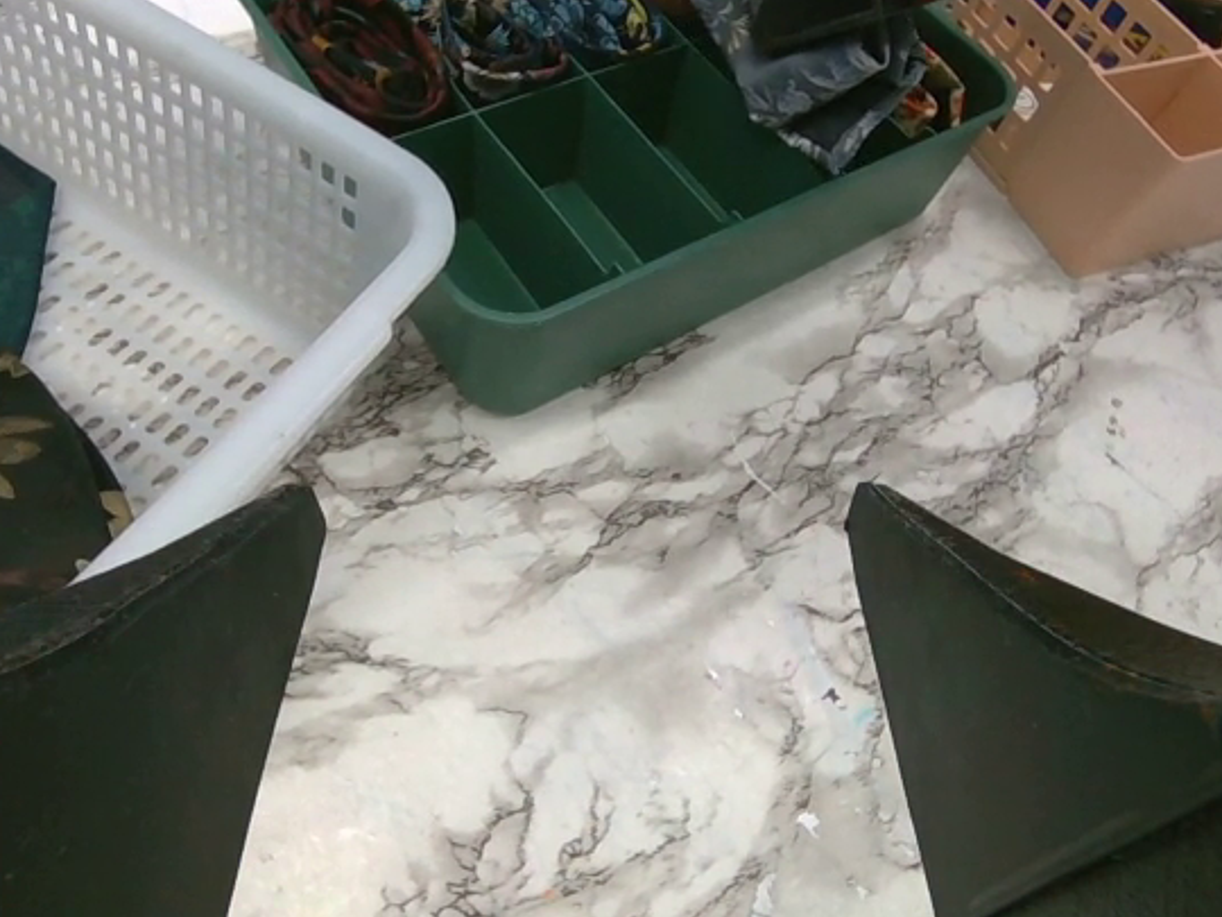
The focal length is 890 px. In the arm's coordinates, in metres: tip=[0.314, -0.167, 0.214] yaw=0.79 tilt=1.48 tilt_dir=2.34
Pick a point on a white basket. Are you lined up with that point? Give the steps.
White basket: pixel (188, 225)
Where the gripper would land if it went straight down: (513, 767)
Gap right in the image ≈ -0.154 m
Gap up in the image ≈ 0.204 m
Image right, in the arm's axes = (cos(yaw), sin(yaw)) = (cos(0.79), sin(0.79)) = (0.704, 0.710)
Image up, in the arm's axes = (-sin(yaw), cos(yaw)) = (-0.710, 0.704)
Move = gap right × image right + gap up × image up = -0.154 × (0.704, 0.710) + 0.204 × (-0.710, 0.704) = (-0.253, 0.034) m
New position = tip + move = (0.314, -0.167) + (-0.253, 0.034) = (0.061, -0.133) m
Length of the move = √((-0.253)² + 0.034²) = 0.255 m
Lined up (within 0.02 m)? 0.255 ≥ 0.02, so no
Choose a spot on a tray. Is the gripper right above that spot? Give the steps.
Tray: pixel (641, 304)
Where the gripper would land if it went straight down: (513, 767)
Gap right in the image ≈ 0.035 m
Gap up in the image ≈ 0.160 m
Image right, in the arm's axes = (cos(yaw), sin(yaw)) = (cos(0.79), sin(0.79)) = (0.704, 0.710)
Image up, in the arm's axes = (-sin(yaw), cos(yaw)) = (-0.710, 0.704)
Move = gap right × image right + gap up × image up = 0.035 × (0.704, 0.710) + 0.160 × (-0.710, 0.704) = (-0.089, 0.137) m
New position = tip + move = (0.314, -0.167) + (-0.089, 0.137) = (0.225, -0.030) m
Length of the move = √((-0.089)² + 0.137²) = 0.163 m
Lined up (within 0.02 m)? 0.163 ≥ 0.02, so no
